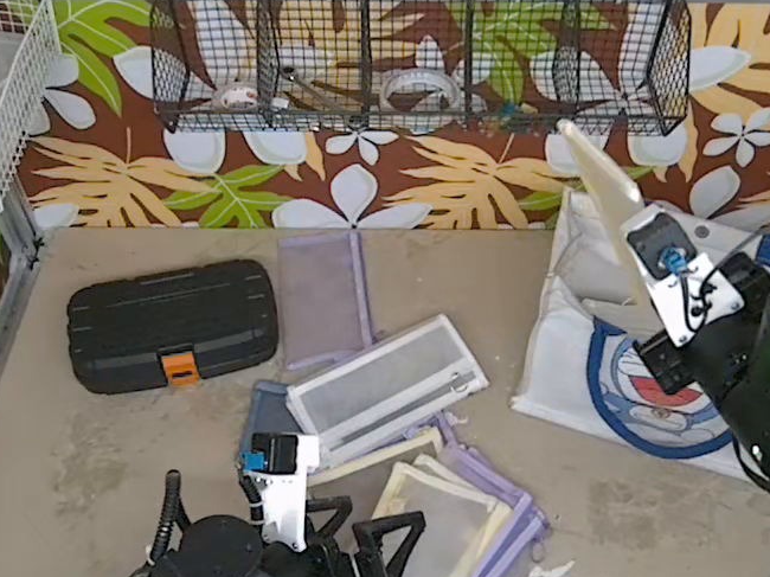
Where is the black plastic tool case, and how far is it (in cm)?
(164, 328), 105.0 cm
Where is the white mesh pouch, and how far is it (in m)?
(424, 369), 1.046 m
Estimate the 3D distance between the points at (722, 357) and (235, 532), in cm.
35.1
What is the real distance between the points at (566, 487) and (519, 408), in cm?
11.3
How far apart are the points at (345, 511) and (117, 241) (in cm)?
64.8
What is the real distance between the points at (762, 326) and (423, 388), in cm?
58.0
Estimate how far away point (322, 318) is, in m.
1.14
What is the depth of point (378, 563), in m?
0.68
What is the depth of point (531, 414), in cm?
104.8
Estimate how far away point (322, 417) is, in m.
1.02
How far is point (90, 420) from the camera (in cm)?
104.9
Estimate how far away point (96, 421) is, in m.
1.04
